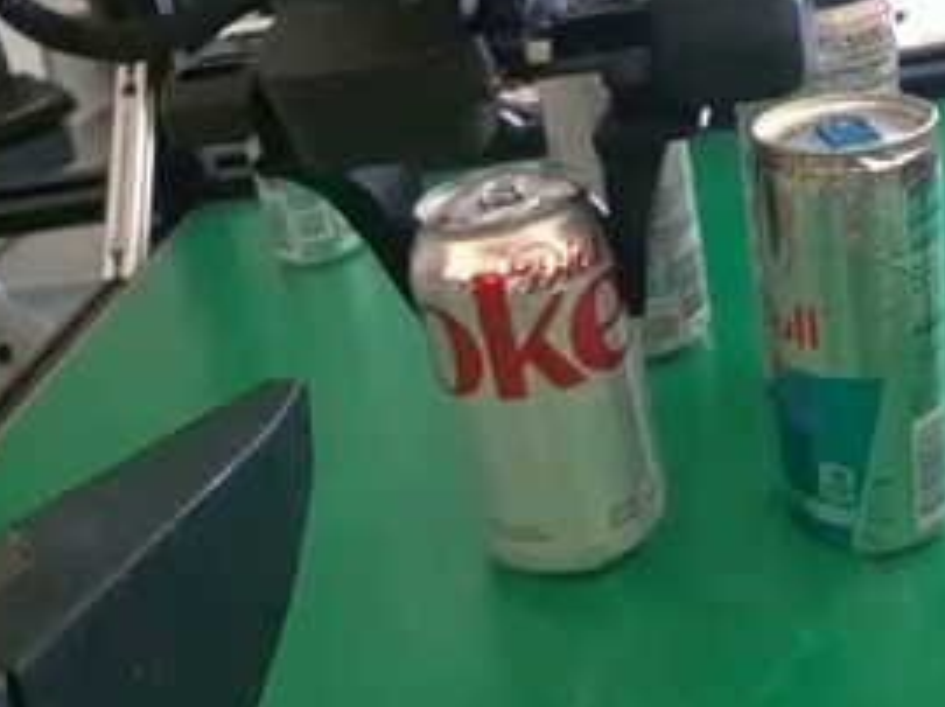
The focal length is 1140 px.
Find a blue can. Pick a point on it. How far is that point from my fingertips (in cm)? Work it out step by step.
Where the fingertips would meet: pixel (671, 443), depth ≈ 10.9 cm
Blue can: pixel (852, 323), depth ≈ 33.1 cm
Ahead = object depth − fingertip depth = 33.1 − 10.9 = 22.2 cm
Right of the fingertips ≈ 7.4 cm
Down from the fingertips ≈ 0.3 cm
Straight-line distance = √(ahead² + right² + down²) = √(22.2² + 7.4² + 0.3²) = 23.4 cm
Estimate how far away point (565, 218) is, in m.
0.337
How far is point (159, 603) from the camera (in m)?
0.074
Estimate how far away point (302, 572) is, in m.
0.400
